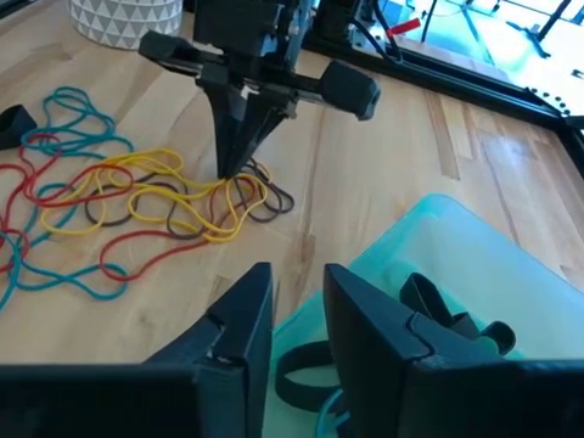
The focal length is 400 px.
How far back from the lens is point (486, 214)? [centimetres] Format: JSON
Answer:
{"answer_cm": 41.3}
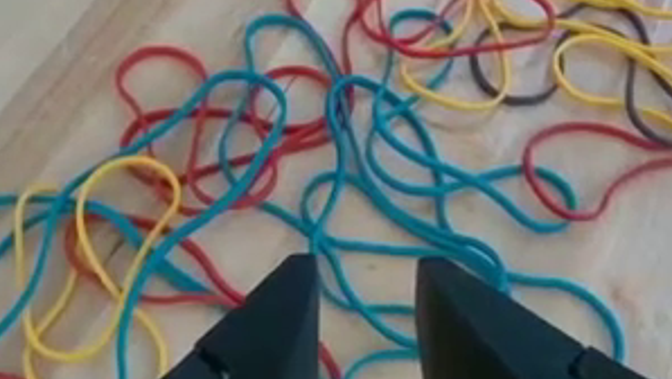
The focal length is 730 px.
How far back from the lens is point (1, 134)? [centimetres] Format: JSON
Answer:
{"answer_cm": 24.4}
